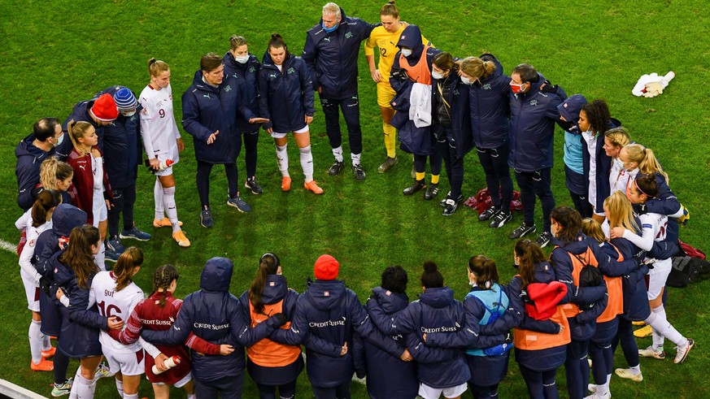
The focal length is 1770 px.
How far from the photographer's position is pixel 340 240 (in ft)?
68.5

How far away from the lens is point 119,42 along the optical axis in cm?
2786

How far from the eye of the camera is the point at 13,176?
901 inches

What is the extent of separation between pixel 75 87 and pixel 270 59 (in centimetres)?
631

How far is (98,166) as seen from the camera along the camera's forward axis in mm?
18031

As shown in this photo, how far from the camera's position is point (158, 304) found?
46.4ft

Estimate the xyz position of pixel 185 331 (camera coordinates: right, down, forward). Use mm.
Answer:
(-1344, 1042, 14000)

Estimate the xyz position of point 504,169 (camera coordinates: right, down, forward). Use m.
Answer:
(1.72, -0.35, 20.41)

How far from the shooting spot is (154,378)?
48.2 ft

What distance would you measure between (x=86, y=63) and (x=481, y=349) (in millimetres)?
14179

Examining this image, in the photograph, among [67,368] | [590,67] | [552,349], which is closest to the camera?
[552,349]

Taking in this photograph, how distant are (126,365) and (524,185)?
652 cm

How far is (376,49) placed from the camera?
2827 cm

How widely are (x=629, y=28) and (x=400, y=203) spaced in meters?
7.14

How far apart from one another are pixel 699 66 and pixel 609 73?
134cm

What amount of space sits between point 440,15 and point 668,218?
12625 mm

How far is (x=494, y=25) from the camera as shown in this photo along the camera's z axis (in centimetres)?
2787

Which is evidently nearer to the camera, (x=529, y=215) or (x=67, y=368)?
(x=67, y=368)

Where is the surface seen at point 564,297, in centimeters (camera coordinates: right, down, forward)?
(170, 80, 1440)

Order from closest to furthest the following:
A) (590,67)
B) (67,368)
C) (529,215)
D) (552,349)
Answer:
(552,349), (67,368), (529,215), (590,67)

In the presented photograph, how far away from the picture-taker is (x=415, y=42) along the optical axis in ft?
68.2

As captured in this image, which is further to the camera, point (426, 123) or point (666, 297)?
point (426, 123)

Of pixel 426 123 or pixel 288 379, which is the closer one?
pixel 288 379
